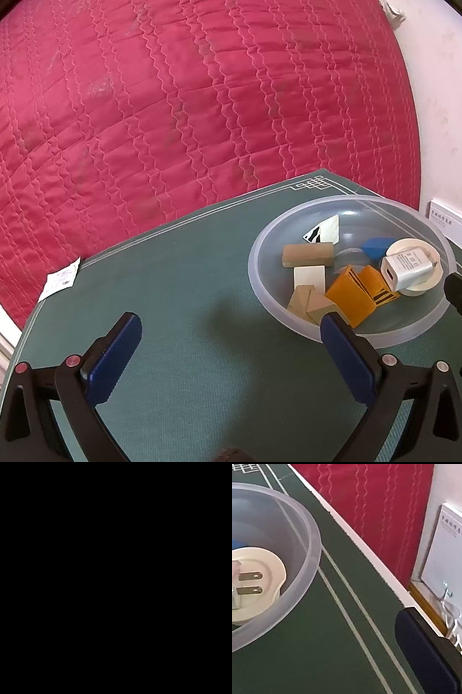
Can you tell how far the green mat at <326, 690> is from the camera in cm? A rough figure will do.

I'd estimate 15 cm.

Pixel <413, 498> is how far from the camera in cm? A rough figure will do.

Approximately 75 cm.

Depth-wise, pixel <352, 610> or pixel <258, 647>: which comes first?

That's pixel <258, 647>.

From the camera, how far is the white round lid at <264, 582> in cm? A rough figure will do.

Close to 17 cm.

